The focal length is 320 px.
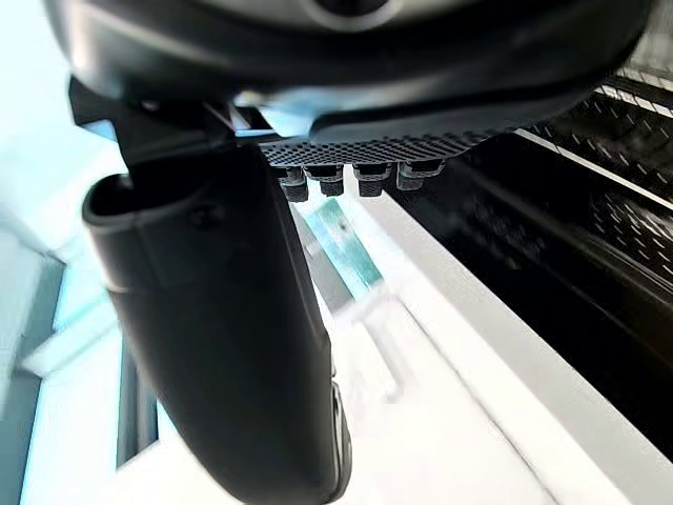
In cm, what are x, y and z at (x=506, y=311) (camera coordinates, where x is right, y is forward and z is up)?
(15.1, 29.3, -5.0)

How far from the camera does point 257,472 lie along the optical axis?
6.4 cm

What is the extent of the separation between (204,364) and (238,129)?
4.4cm

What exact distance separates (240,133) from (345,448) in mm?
84

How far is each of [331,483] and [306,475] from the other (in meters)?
0.011

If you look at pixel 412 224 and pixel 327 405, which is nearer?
pixel 327 405

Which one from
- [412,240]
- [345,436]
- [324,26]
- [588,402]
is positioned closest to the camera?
[324,26]

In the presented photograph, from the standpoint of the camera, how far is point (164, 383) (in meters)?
0.053

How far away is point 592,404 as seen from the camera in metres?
0.233

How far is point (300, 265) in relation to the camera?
0.213 ft

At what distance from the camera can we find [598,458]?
21.9 cm

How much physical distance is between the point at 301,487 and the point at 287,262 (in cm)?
5.1

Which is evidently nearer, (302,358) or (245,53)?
(245,53)

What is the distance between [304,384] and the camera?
0.064m

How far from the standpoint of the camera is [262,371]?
56 millimetres

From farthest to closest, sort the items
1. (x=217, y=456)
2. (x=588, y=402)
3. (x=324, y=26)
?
(x=588, y=402) → (x=217, y=456) → (x=324, y=26)

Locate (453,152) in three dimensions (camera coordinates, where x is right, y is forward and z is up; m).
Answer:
(0.030, 0.085, 0.028)

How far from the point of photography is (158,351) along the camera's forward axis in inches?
1.99

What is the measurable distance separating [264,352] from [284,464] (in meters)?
0.027

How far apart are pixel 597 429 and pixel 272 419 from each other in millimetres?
272

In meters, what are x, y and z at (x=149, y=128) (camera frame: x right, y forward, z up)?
(-0.029, 0.049, 0.020)

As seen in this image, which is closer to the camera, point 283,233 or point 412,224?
point 283,233

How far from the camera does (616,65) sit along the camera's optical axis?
47mm
